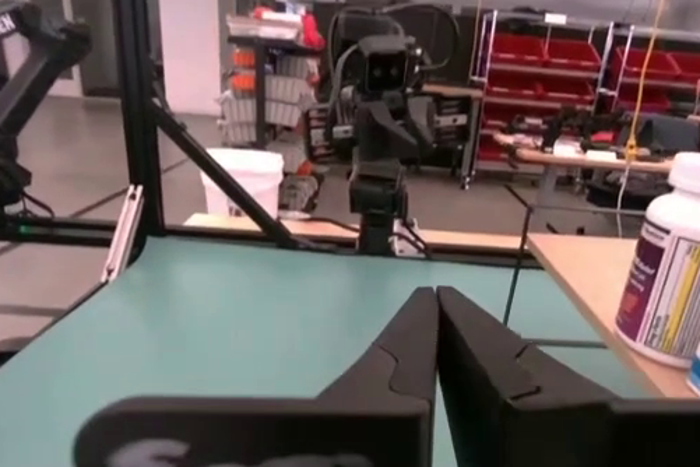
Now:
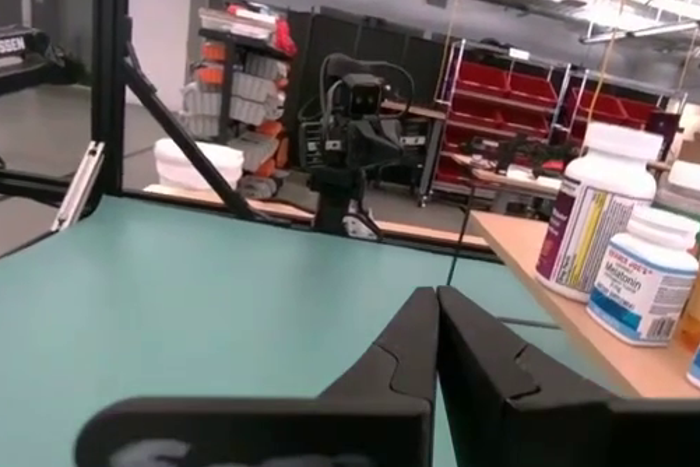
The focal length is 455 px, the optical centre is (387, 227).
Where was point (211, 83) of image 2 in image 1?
[245, 89]
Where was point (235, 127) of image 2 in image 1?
[272, 131]
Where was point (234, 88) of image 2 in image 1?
[267, 92]
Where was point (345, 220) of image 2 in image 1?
[391, 239]
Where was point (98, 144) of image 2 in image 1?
[137, 188]
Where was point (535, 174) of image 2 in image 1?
[584, 147]
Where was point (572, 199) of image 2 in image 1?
[660, 250]
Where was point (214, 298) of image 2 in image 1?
[263, 348]
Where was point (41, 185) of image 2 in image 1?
[88, 231]
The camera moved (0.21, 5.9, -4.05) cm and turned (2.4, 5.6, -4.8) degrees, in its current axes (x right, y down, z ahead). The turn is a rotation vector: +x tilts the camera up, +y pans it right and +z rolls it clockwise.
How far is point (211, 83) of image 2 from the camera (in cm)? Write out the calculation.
Match in image 1: (245, 89)
Lens distortion: small
Corrected for the turn = (245, 89) rotated by (-2.4, -5.6, 4.8) degrees = (208, 92)
Disparity in y = 92 − 83 = 9 px, too small to triangulate
Estimated depth ≈ 257.8 cm
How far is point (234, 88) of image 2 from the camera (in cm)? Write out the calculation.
Match in image 1: (267, 92)
Lens distortion: small
Corrected for the turn = (267, 92) rotated by (-2.4, -5.6, 4.8) degrees = (231, 97)
Disparity in y = 97 − 88 = 9 px, too small to triangulate
Estimated depth ≈ 263.1 cm
